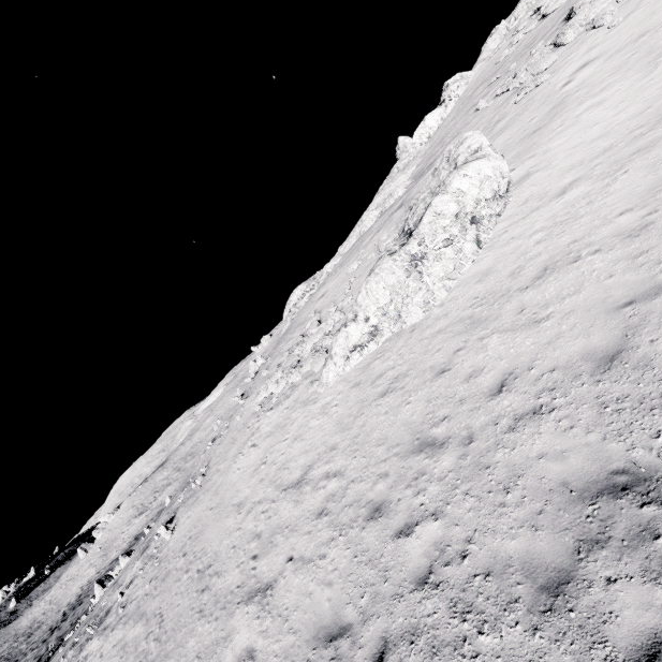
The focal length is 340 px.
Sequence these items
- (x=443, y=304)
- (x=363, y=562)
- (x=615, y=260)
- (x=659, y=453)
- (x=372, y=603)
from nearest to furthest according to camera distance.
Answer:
(x=659, y=453) < (x=372, y=603) < (x=363, y=562) < (x=615, y=260) < (x=443, y=304)

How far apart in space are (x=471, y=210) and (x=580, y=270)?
5326mm

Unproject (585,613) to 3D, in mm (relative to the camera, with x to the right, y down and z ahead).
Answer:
(3097, 3430, 4215)

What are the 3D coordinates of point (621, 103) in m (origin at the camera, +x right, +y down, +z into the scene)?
(10.96, -8.59, 12.81)

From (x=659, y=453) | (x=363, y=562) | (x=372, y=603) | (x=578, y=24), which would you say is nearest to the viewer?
(x=659, y=453)

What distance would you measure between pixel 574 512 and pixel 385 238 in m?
17.1

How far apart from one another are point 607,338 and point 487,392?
2.60 meters

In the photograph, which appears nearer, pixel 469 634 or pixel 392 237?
pixel 469 634

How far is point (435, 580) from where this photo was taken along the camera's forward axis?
5.95 m

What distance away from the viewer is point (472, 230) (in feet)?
42.9

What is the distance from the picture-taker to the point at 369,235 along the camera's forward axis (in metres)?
24.8

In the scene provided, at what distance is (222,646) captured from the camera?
29.3 feet

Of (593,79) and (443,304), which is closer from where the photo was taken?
(443,304)

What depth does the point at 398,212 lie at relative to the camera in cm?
2282

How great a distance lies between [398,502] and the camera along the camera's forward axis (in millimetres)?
7838

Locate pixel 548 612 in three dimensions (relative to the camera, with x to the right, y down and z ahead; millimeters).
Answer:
(2827, 3641, 4492)

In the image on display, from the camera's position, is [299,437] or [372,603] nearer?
[372,603]

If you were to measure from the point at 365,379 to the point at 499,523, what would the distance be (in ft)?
25.3

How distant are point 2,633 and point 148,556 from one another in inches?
3888

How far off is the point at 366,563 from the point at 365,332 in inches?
342

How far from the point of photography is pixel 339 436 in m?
11.8

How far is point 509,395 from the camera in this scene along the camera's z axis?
7639mm

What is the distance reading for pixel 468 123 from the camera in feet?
78.5
